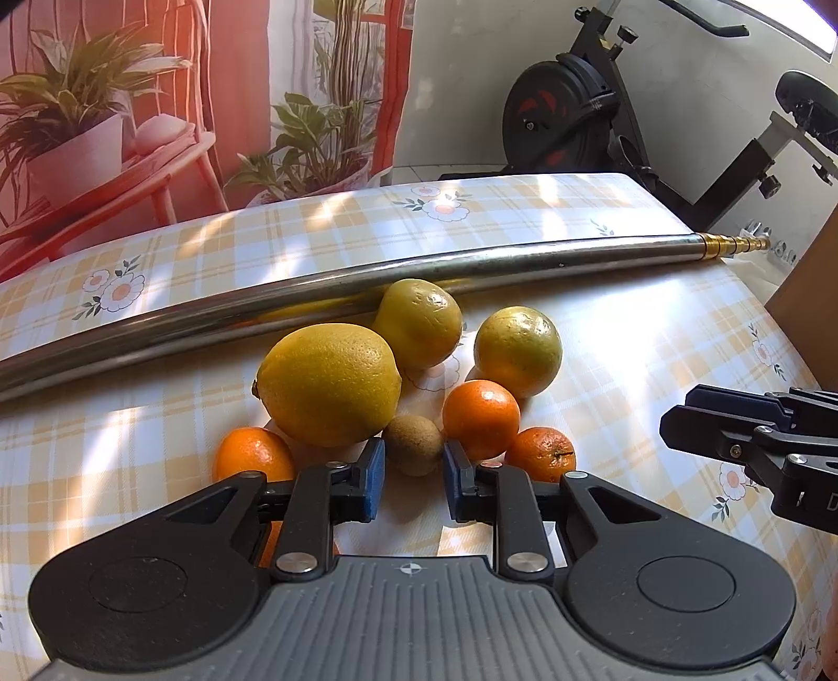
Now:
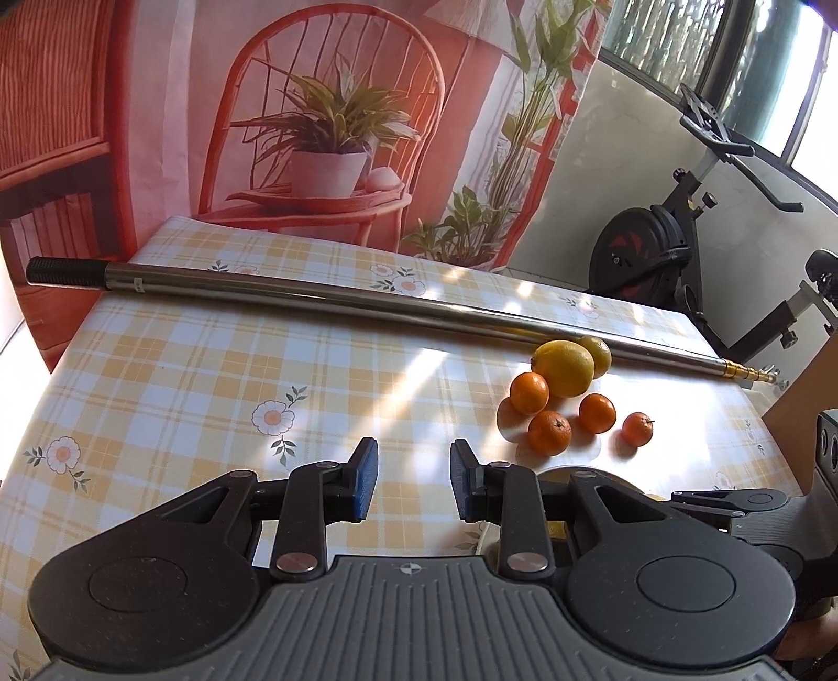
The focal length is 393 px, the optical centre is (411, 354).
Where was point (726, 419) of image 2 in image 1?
[723, 337]
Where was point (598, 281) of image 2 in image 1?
[515, 154]
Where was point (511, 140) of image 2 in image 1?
[334, 18]
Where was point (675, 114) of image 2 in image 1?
out of view
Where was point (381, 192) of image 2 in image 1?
[163, 147]
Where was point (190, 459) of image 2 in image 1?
out of view
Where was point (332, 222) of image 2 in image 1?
[115, 211]
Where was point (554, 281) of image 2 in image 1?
[468, 167]
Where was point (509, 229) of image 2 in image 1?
[376, 123]
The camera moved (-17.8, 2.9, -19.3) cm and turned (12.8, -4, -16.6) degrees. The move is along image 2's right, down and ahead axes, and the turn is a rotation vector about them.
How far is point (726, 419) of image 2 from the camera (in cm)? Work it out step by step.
Match in image 1: (723, 337)
Lens distortion: too large to triangulate
Estimated depth: about 43.0 cm
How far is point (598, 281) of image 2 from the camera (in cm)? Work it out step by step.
Match in image 1: (515, 154)
Lens distortion: too large to triangulate
Estimated depth: about 142.1 cm
